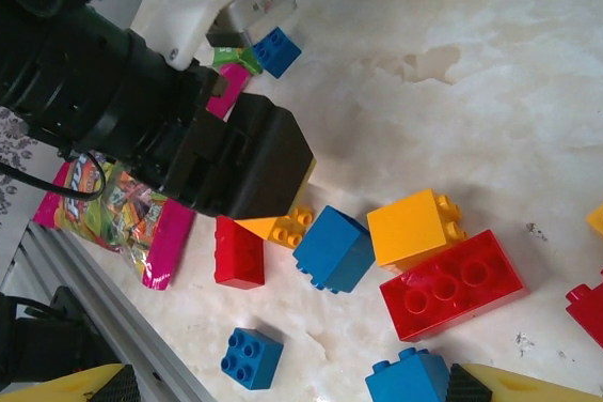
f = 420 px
In a horizontally flipped print of this photo, which half, left or right, should you tell a friend to check for the red lego @ [442, 292]?
A) right
B) left
-> B) left
Would pushing the blue brick @ [335, 251] to the left, as seen from the camera, move it toward the red lego @ [442, 292]?
A) no
B) yes
-> A) no
